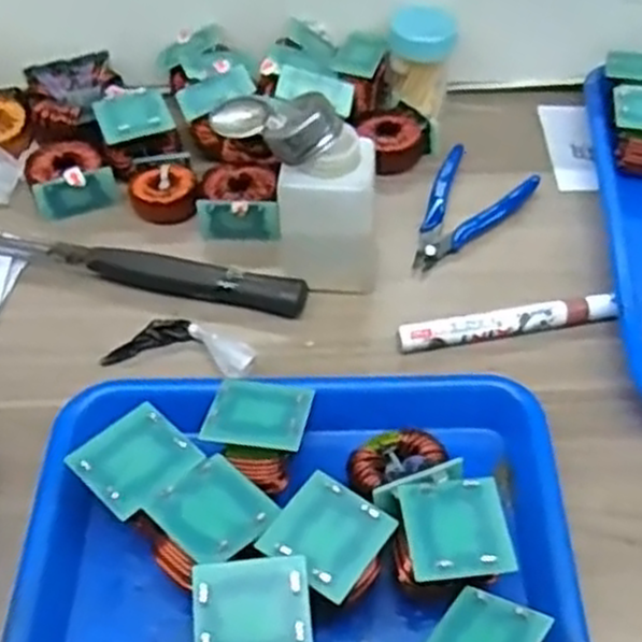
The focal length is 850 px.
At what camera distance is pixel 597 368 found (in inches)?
19.26

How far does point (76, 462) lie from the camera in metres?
0.393

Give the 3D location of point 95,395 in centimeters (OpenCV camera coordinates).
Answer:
(-11.6, 3.9, 44.5)

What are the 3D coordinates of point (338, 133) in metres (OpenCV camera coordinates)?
(0.010, -0.102, 0.476)

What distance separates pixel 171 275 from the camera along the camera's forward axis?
53.7 centimetres

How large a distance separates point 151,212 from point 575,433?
314 mm

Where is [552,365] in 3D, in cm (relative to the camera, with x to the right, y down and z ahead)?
(13.8, 2.6, 49.4)

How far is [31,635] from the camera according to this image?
0.360 meters

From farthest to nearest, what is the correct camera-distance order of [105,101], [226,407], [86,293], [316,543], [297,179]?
1. [105,101]
2. [86,293]
3. [297,179]
4. [226,407]
5. [316,543]

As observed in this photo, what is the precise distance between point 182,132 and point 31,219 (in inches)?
4.68

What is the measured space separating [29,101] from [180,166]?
12.1cm

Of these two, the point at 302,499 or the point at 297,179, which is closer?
the point at 302,499

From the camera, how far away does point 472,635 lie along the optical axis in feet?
1.100

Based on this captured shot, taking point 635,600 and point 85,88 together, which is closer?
point 635,600

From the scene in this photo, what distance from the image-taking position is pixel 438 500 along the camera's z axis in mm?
375

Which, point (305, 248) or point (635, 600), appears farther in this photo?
point (305, 248)

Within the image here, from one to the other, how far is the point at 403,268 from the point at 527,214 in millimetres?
104

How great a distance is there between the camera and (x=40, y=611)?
1.213ft

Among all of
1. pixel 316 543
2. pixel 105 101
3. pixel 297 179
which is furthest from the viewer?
pixel 105 101

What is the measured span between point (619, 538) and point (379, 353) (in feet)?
0.571

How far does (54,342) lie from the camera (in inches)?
20.18

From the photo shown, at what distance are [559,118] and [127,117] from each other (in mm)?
321

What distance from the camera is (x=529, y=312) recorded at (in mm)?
499
